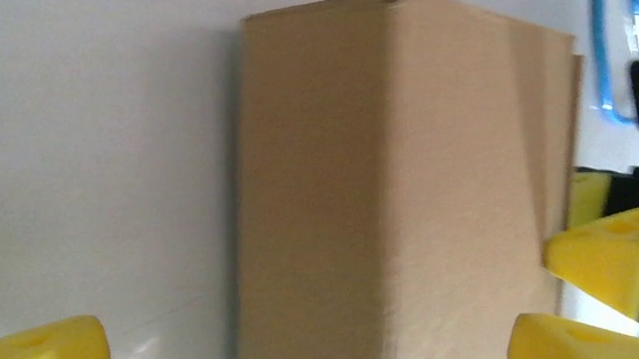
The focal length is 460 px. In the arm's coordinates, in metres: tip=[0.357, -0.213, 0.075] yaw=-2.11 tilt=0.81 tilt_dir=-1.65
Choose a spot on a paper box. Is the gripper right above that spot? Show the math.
Paper box: at (392, 218)
Spot straight below the gripper: (176, 273)
Error right in the image ≈ 0.023 m
Error up in the image ≈ 0.022 m
Image right, in the arm's axes = (cos(yaw), sin(yaw)) = (cos(-2.11), sin(-2.11)) = (-0.513, -0.858)
Image up, in the arm's axes = (-sin(yaw), cos(yaw)) = (0.858, -0.513)
Move = error right · image right + error up · image up = 0.023 · (-0.513, -0.858) + 0.022 · (0.858, -0.513) = (0.007, -0.031) m
Goal = tip + move = (0.357, -0.213) + (0.007, -0.031) = (0.364, -0.244) m
Distance to move = √(0.007² + (-0.031)²) = 0.032 m
Lined up (within 0.02 m)? 0.032 ≥ 0.02, so no
